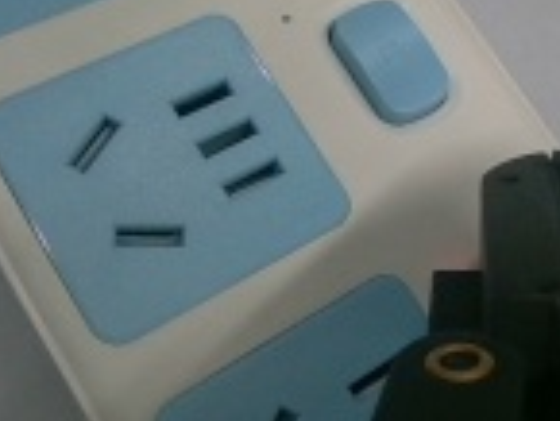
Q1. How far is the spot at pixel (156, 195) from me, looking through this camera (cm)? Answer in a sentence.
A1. The spot at pixel (156, 195) sits 10.9 cm from the camera.

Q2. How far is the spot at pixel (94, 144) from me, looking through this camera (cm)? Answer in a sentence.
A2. The spot at pixel (94, 144) sits 11.0 cm from the camera.

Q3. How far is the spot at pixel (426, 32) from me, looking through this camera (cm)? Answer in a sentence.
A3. The spot at pixel (426, 32) sits 11.9 cm from the camera.

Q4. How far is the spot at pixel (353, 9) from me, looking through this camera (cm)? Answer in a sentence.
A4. The spot at pixel (353, 9) sits 11.8 cm from the camera.

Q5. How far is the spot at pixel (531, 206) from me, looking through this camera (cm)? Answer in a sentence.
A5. The spot at pixel (531, 206) sits 8.7 cm from the camera.

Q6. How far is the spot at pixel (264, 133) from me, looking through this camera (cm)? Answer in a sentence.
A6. The spot at pixel (264, 133) sits 11.2 cm from the camera.

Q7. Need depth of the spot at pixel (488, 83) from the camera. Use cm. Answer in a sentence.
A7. The spot at pixel (488, 83) appears at a camera distance of 11.8 cm.

